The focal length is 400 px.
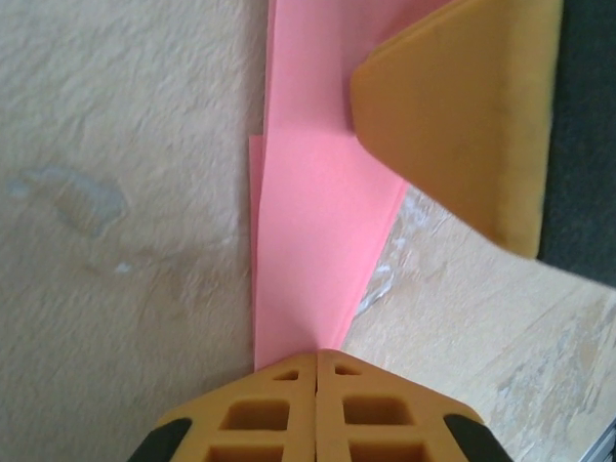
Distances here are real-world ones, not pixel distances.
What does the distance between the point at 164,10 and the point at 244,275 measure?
0.152 feet

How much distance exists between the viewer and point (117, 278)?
2.57 inches

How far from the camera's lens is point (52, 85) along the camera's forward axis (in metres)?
0.05

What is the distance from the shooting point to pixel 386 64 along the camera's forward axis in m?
0.06

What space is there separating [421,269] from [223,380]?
5.7 cm

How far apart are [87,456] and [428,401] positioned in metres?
0.06

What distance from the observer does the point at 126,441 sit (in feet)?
0.25

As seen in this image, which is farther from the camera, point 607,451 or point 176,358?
point 607,451

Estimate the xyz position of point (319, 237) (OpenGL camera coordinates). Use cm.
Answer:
(0.2, -0.1, -8.3)

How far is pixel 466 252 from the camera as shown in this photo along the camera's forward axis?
115 millimetres

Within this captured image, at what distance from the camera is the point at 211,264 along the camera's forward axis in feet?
0.24

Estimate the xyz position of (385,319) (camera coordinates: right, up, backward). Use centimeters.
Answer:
(2.0, -2.3, -10.5)

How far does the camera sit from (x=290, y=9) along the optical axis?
0.07 meters

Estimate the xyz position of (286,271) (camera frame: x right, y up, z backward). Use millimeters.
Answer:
(-4, -8, -81)

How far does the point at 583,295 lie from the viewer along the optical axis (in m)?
0.17

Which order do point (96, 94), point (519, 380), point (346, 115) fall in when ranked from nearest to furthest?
point (96, 94)
point (346, 115)
point (519, 380)

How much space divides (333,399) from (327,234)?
3.2 cm

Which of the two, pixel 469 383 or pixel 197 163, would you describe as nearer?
pixel 197 163

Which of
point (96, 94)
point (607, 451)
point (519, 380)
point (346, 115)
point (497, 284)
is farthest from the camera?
point (607, 451)

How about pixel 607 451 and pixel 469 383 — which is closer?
pixel 469 383

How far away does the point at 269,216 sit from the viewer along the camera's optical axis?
0.08 meters

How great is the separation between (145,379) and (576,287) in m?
0.17
